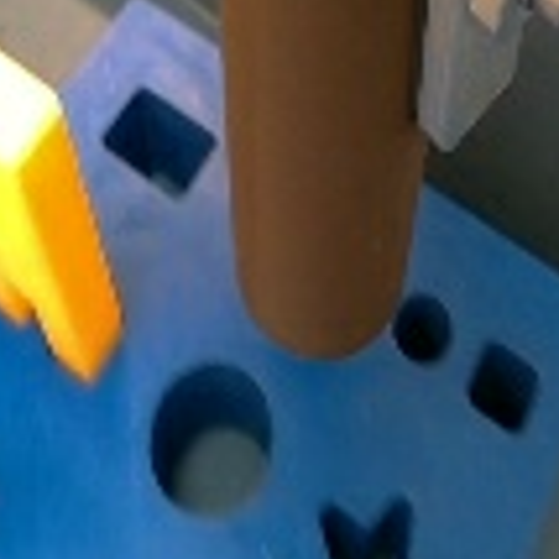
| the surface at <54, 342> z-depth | 11.7 in |
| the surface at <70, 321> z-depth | 10.8 in |
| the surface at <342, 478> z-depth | 11.3 in |
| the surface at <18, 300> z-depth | 12.0 in |
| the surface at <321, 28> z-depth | 4.6 in |
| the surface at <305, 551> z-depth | 10.9 in |
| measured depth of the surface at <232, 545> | 11.0 in |
